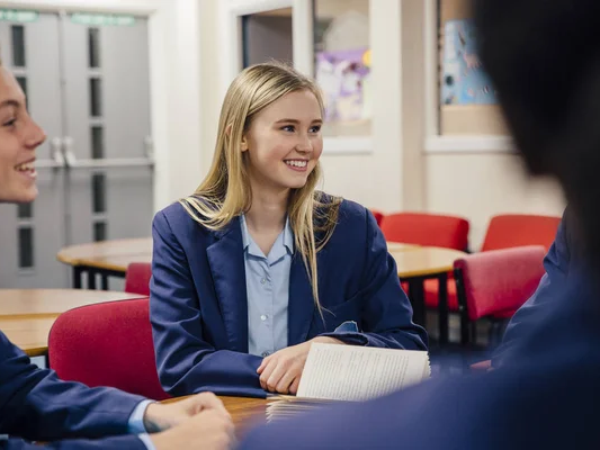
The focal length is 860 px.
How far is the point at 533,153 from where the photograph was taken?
38 cm

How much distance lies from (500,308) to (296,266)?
170 centimetres

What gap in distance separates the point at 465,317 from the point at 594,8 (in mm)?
3675

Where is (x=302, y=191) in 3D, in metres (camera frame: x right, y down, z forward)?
(0.01, -0.09, 2.31)

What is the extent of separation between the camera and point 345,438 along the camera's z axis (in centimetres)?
38

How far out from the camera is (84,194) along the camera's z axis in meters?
8.42

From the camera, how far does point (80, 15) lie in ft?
27.3

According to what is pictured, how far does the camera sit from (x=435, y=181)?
653 centimetres

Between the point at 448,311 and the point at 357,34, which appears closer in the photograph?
the point at 448,311

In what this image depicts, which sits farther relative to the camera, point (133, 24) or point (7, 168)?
point (133, 24)

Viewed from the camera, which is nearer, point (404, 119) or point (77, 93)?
point (404, 119)

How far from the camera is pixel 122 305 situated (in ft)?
7.57

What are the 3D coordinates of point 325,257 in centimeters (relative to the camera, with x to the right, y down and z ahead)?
(7, 8, 222)

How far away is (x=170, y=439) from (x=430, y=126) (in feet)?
18.1

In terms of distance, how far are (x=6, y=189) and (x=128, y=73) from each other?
750cm

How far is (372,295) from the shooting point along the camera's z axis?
224cm

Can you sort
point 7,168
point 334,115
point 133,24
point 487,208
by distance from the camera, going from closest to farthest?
point 7,168 < point 487,208 < point 334,115 < point 133,24

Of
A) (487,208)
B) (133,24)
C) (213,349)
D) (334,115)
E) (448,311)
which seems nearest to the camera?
(213,349)

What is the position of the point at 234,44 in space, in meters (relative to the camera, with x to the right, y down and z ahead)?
(-0.64, -1.76, 8.42)

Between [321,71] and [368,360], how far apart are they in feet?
19.6

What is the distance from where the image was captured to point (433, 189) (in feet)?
21.5

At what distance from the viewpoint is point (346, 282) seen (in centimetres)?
222

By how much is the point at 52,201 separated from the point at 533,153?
8.22 metres
